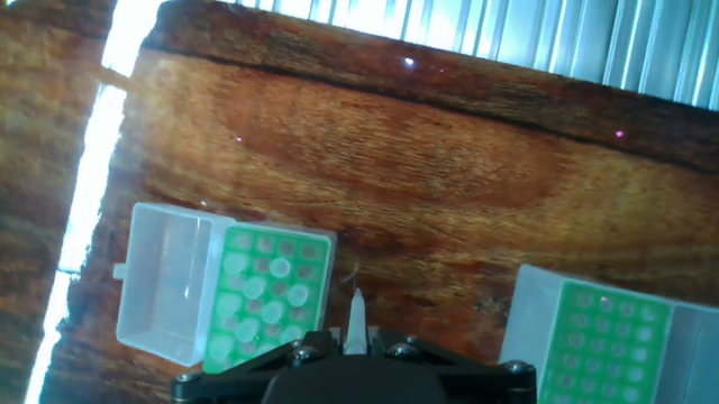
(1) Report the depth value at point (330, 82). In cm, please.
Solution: Estimated at 54.2 centimeters.
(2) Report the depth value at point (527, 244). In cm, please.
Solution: Estimated at 54.4 centimeters.
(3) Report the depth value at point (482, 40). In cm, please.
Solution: Estimated at 54.5 centimeters.
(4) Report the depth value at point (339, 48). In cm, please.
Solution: Estimated at 54.2 centimeters.
